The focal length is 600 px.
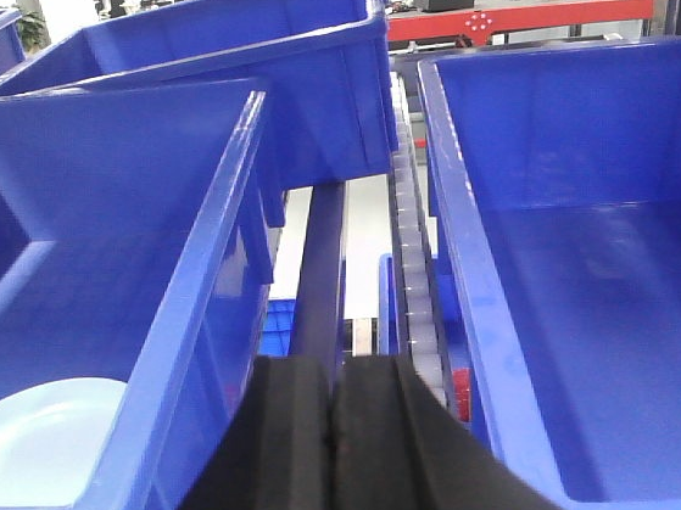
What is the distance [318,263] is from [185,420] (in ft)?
0.926

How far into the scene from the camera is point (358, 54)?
609 mm

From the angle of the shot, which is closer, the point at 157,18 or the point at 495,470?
the point at 495,470

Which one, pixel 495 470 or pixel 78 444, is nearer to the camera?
pixel 495 470

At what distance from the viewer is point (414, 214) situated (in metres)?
0.686

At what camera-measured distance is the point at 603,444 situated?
415 millimetres

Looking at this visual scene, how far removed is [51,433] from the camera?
44.1cm

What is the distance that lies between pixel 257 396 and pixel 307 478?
2.3 centimetres

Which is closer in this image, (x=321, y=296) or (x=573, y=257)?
(x=321, y=296)

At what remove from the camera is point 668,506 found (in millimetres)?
202

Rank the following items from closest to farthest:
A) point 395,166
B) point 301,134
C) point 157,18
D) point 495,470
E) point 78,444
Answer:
point 495,470, point 78,444, point 301,134, point 395,166, point 157,18

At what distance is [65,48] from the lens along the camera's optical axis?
85.7cm

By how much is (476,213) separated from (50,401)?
0.339 m

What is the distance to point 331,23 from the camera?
0.901m

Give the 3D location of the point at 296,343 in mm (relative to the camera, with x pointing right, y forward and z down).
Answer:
(-35, 488, 72)

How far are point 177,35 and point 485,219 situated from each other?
1.888ft

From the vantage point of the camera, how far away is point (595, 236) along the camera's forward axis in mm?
600

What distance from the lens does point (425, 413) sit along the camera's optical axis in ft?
0.311

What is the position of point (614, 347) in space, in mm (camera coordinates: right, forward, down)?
(214, 484, 72)

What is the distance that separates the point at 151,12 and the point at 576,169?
26.36 inches

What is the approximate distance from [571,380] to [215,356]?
10.68 inches

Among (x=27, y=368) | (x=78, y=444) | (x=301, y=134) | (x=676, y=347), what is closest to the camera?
(x=78, y=444)

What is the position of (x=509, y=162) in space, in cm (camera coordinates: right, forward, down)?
(17.2, 61.9, -9.5)
